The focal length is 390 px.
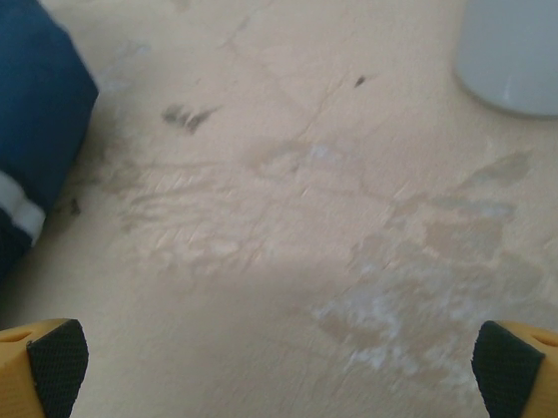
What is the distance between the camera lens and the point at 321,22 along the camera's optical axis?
24.6cm

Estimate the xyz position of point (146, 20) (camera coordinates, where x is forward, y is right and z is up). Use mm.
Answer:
(280, -97, 138)

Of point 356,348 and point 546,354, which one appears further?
point 356,348

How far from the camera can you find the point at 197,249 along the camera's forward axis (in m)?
0.166

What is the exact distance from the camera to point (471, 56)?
0.180 meters

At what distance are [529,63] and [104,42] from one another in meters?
0.261

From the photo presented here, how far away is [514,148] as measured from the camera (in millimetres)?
170

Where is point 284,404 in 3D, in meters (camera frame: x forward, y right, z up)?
(0.130, 0.002, -0.064)

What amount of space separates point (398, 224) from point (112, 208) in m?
0.131

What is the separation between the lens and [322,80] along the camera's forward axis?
8.43 inches

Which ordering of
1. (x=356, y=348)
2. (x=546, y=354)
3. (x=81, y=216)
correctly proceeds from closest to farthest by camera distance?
(x=546, y=354) → (x=356, y=348) → (x=81, y=216)

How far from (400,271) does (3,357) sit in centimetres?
12.3

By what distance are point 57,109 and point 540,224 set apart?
21.1 centimetres

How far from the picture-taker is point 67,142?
7.23 inches

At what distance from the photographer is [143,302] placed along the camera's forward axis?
15.6 centimetres

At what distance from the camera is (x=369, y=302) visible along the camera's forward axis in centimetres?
14.3

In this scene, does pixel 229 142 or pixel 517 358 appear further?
pixel 229 142

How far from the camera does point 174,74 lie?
0.780ft

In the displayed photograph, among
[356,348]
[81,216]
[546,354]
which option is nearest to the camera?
[546,354]

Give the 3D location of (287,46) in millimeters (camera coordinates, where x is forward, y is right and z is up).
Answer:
(236, 6, 100)

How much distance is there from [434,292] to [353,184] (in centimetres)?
5.7

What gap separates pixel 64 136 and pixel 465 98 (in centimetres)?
19.5

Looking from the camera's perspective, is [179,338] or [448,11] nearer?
[179,338]
